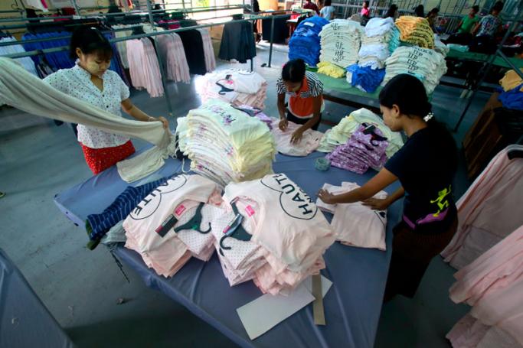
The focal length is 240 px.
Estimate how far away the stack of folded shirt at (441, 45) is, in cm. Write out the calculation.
Endpoints: (434, 34), (449, 51)
True size: about 32.2 cm
Size in the image = sqrt((449 - 434)^2 + (51 - 34)^2) = 23 px
Distance = focal length * true size / size in the image = 240 * 32.2 / 23 = 336.0 cm
